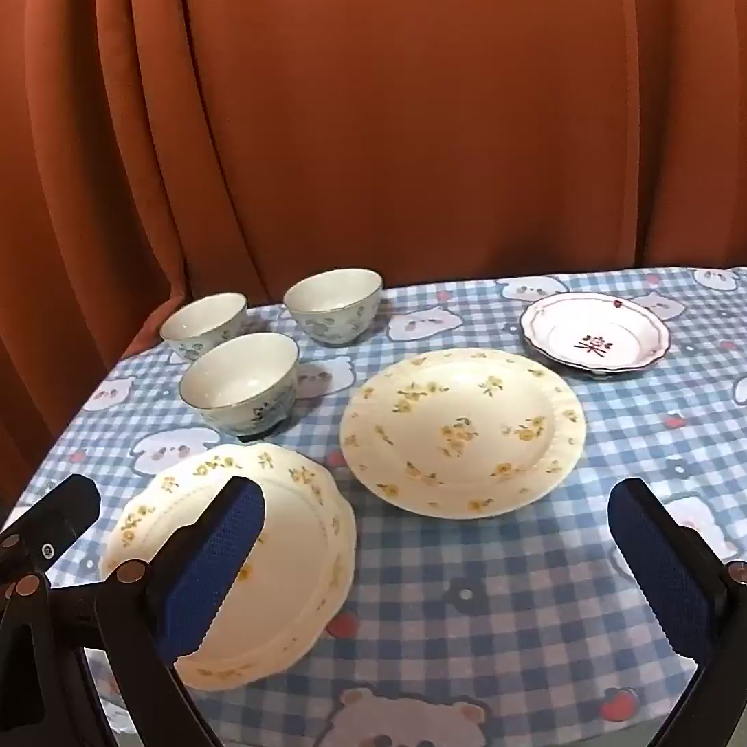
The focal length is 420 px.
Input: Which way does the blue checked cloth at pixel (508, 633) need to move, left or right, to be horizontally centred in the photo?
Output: left
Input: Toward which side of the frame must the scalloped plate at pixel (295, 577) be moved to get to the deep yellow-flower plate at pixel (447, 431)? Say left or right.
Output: right
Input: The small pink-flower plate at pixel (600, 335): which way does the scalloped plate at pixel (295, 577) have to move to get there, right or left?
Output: right
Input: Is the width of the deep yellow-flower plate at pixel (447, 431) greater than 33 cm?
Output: nope
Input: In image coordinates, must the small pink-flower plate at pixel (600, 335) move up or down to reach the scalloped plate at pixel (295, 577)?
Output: down
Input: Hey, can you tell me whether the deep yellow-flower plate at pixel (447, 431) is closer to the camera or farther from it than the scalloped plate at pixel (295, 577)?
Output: farther
